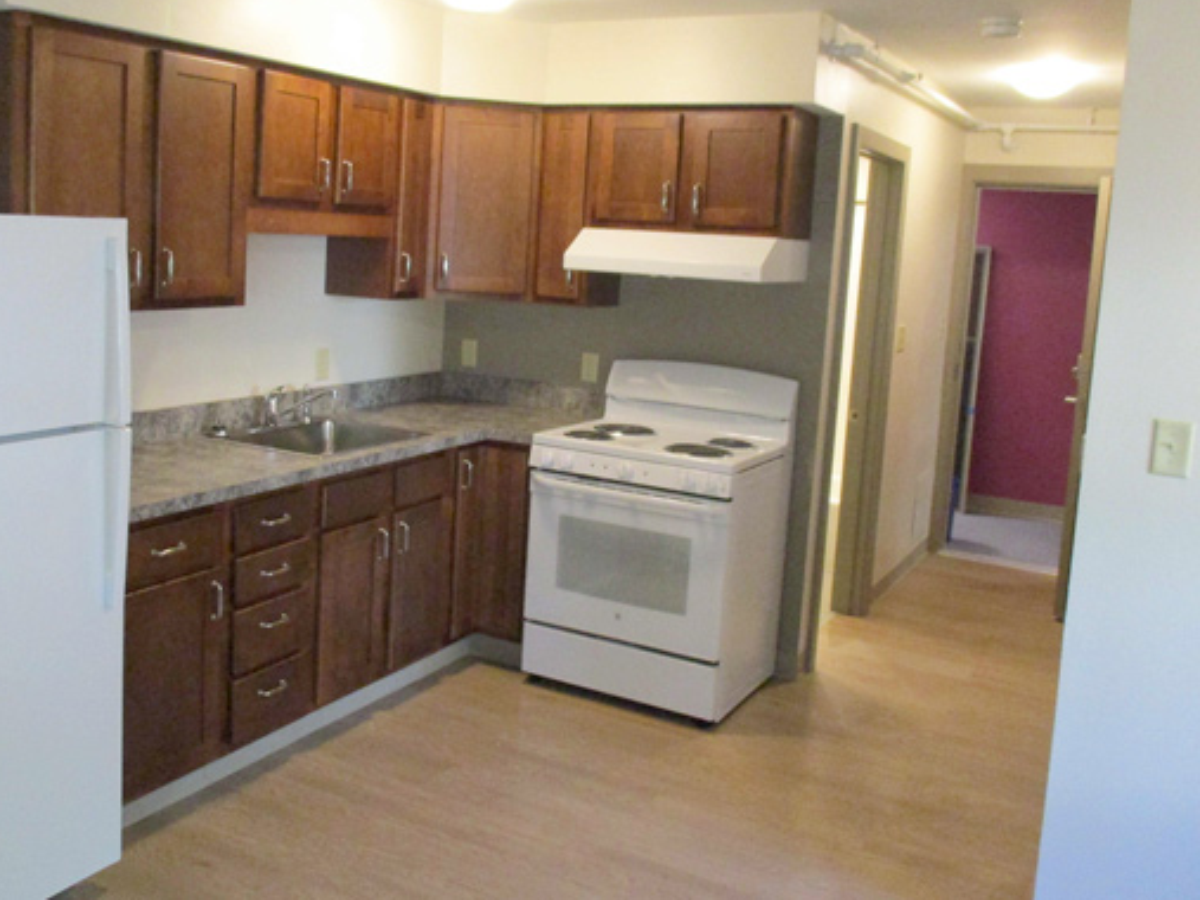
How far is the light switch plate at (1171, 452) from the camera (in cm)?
256.6
